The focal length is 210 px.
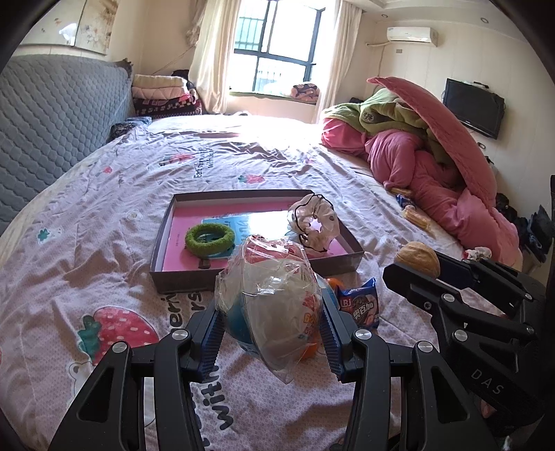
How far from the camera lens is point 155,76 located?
122.9cm

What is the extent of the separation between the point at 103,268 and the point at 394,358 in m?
0.36

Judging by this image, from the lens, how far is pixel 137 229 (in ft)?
1.08

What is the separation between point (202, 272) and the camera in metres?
0.24

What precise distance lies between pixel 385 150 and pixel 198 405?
88.3 centimetres

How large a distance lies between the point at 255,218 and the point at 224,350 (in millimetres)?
257

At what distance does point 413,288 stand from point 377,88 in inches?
144.40

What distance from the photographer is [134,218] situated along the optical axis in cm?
34.4

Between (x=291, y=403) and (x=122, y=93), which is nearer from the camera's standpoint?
(x=291, y=403)

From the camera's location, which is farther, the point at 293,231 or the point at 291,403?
the point at 293,231

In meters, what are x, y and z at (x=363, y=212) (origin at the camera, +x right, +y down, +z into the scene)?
(0.223, -0.065, 0.502)

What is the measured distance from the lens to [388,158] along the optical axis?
0.68 meters

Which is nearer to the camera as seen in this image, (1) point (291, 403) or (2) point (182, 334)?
(2) point (182, 334)

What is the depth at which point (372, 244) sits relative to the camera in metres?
0.39

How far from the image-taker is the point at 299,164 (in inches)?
26.87

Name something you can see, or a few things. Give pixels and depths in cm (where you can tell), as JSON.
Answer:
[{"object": "small snack packet", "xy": [359, 305], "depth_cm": 23.0}, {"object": "green hair ring", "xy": [209, 239]}, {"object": "shallow box", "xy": [180, 278], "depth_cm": 23.9}, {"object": "plastic-wrapped toy egg", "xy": [269, 295], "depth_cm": 8.1}, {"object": "pale scrunchie", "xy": [314, 222], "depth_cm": 35.0}, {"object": "bed", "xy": [104, 250], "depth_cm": 26.5}]

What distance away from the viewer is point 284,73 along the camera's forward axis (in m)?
2.82

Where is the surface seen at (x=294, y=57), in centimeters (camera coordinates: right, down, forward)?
(34.1, -302.2, 261.9)
